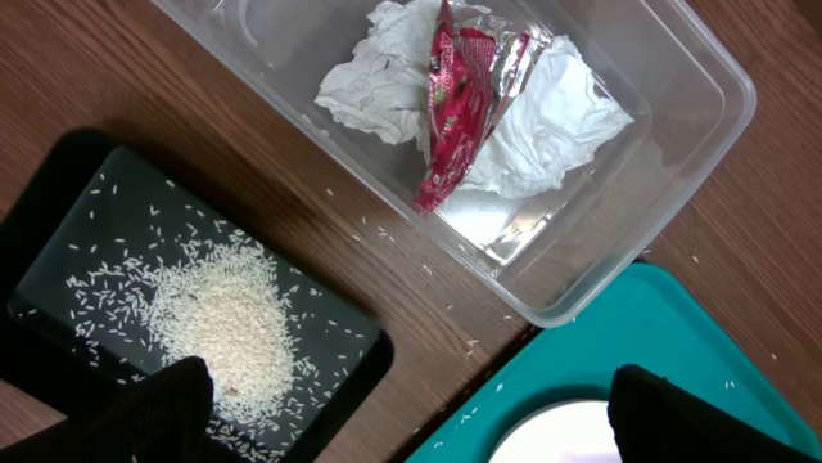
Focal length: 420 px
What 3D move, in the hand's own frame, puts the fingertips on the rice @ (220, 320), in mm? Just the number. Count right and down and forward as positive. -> [-153, +136, +195]
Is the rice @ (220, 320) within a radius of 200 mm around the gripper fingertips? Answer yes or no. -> No
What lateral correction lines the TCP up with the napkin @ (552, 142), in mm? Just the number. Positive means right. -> +104
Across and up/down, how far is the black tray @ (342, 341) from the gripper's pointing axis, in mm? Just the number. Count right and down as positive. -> [-57, +159]
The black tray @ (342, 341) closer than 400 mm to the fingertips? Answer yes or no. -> Yes
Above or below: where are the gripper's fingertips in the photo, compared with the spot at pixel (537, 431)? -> Above
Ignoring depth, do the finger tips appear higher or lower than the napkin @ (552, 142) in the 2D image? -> Lower
